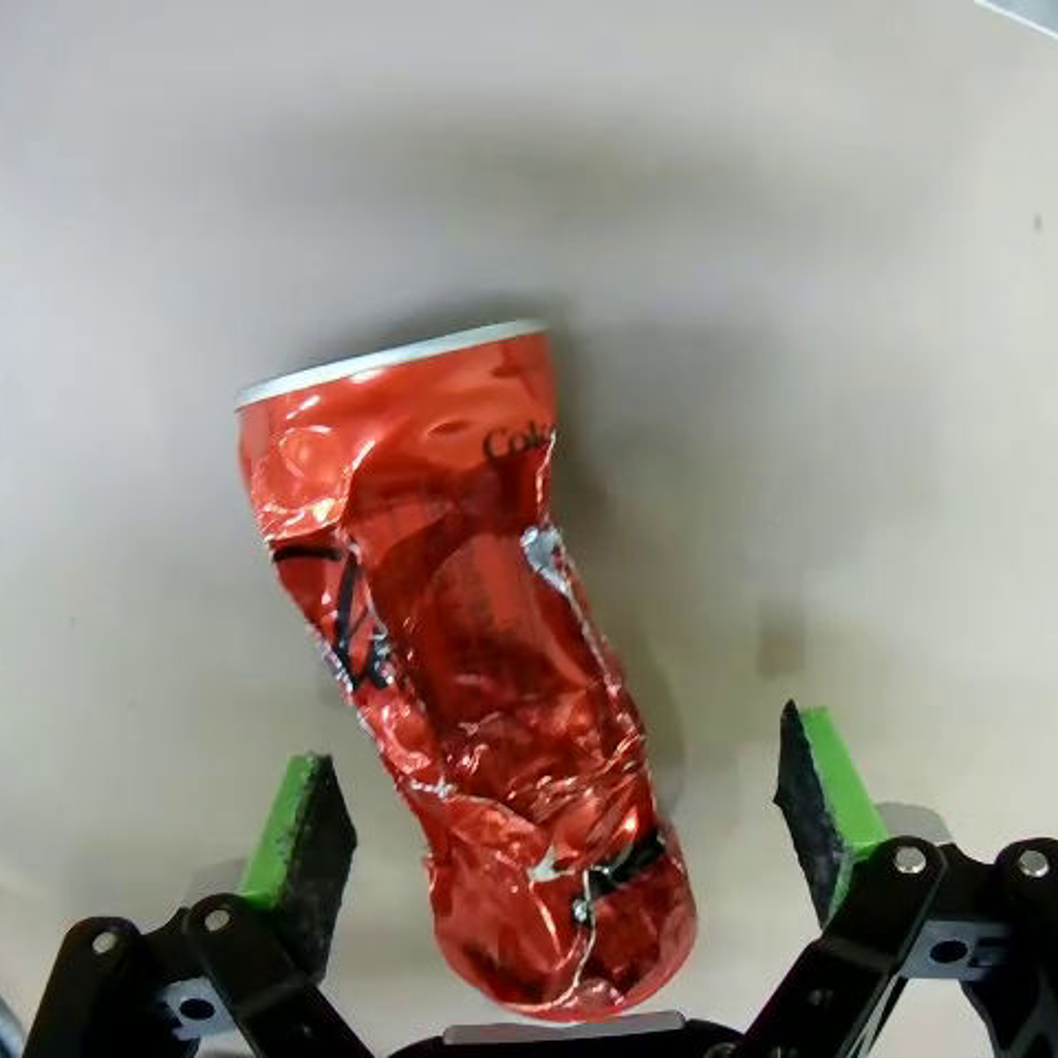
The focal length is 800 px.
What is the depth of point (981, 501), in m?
0.15
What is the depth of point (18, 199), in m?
0.14
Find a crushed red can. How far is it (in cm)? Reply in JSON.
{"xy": [395, 468], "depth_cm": 10.4}
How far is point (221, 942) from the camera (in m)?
0.09
